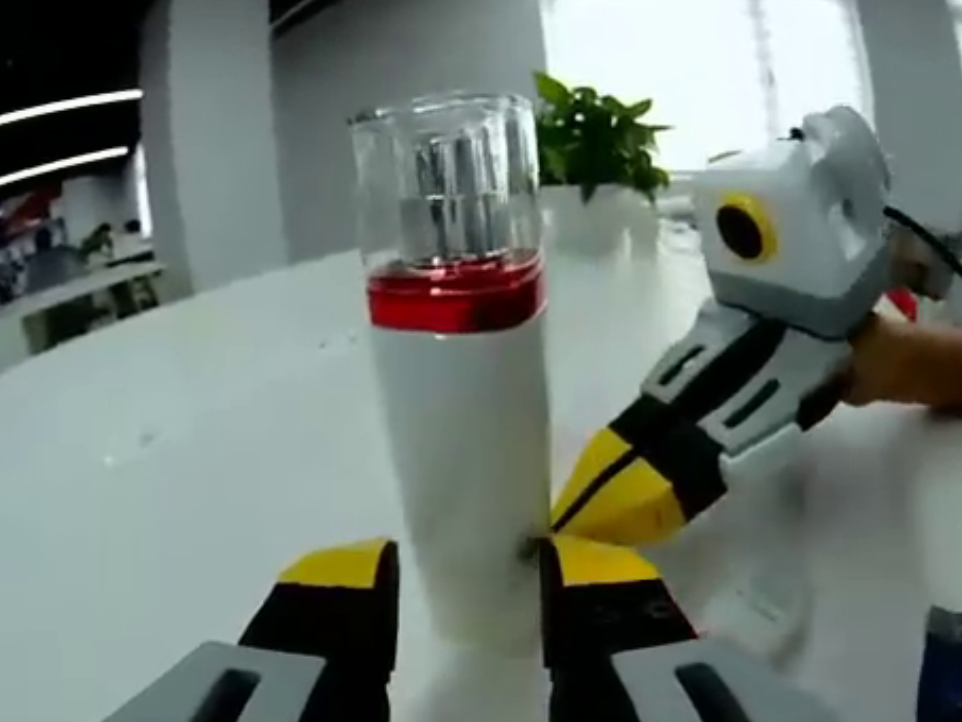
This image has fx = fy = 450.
1. Does the white bottle located at <451, 253> fit in 0.092m of space side to side?
(A) No
(B) Yes
B
